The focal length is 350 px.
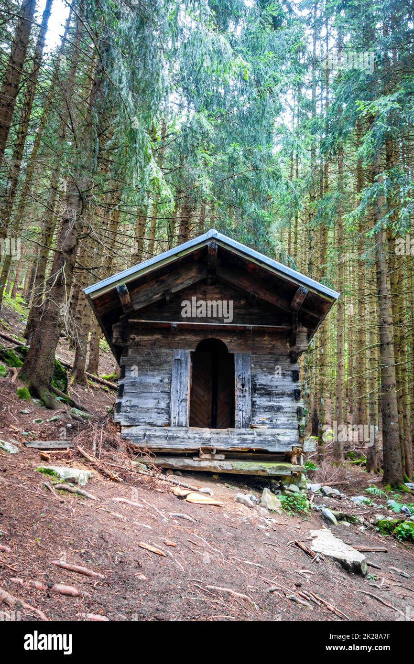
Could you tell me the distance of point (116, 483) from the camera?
545cm

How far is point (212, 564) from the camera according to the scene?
12.3ft

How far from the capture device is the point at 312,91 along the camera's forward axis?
57.2ft

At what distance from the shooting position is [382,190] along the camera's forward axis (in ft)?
34.7

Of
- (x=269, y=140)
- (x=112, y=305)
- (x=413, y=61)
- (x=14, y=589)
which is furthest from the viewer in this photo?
(x=269, y=140)

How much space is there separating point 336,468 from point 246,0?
54.6 feet

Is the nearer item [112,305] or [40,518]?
[40,518]

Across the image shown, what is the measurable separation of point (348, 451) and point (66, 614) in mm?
16152

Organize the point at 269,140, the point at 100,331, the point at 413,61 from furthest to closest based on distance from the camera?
the point at 100,331 > the point at 269,140 > the point at 413,61

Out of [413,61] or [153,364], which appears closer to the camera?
[153,364]

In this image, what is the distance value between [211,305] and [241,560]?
5.11m

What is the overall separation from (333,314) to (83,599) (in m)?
21.3

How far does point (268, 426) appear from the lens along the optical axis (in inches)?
289

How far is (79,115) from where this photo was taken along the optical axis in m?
7.95

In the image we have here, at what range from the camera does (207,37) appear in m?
6.89

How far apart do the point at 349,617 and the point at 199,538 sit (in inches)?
69.8

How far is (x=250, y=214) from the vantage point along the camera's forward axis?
1276 cm

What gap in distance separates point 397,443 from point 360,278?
6685 mm

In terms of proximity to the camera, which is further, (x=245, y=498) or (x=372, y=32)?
(x=372, y=32)

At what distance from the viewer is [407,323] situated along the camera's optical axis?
1143 cm

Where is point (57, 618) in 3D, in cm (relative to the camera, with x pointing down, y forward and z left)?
(182, 220, 95)

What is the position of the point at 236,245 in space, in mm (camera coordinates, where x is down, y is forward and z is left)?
(-1821, 7328, -631)

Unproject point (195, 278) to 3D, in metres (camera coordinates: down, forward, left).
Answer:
(-1.22, 7.91, 0.26)
